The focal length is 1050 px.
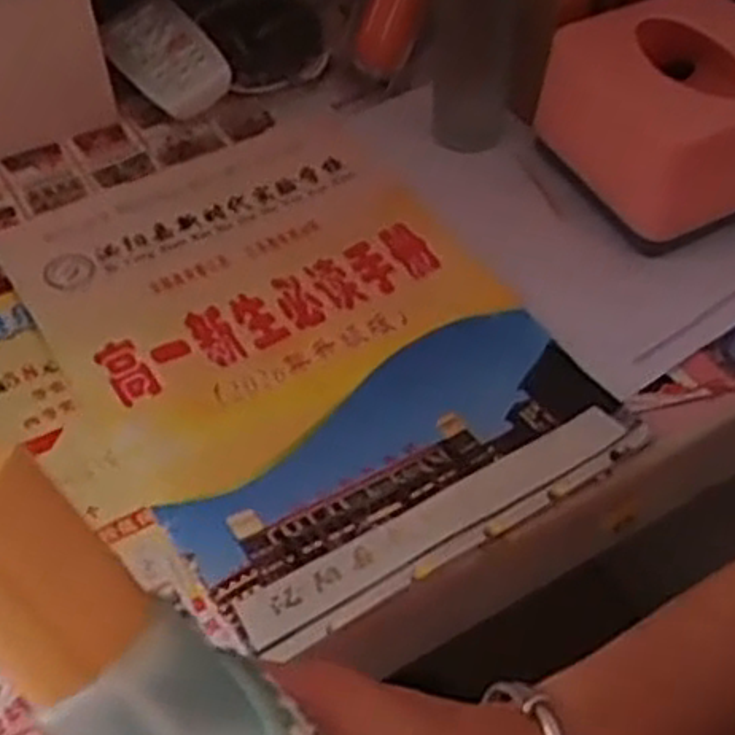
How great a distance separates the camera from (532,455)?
46.7 cm

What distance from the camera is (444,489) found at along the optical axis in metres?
0.455

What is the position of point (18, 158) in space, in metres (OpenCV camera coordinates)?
(-0.199, -0.119, 0.616)

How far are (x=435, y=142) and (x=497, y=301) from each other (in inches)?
5.83

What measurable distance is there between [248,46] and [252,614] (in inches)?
15.69

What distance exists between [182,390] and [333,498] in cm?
9.3

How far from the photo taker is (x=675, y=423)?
481mm

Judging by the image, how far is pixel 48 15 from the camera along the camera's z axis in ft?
1.950

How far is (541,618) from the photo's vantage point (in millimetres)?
643

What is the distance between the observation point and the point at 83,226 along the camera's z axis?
1.859ft

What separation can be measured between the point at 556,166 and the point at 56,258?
0.911 ft

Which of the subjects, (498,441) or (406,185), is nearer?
(498,441)

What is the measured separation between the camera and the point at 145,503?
1.500ft

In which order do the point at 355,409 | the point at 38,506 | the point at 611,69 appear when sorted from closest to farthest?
the point at 38,506 → the point at 355,409 → the point at 611,69

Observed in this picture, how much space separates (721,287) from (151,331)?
290 millimetres

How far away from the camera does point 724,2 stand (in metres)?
0.588

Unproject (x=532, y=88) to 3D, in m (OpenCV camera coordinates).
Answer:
(0.101, -0.170, 0.638)

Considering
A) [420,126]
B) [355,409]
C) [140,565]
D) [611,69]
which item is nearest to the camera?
[140,565]

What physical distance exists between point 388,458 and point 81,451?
137 millimetres

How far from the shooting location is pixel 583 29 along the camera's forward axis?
1.878ft

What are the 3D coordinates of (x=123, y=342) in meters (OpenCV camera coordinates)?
(-0.116, -0.012, 0.510)

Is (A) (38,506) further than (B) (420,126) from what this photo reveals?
No

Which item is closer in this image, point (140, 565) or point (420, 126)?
point (140, 565)
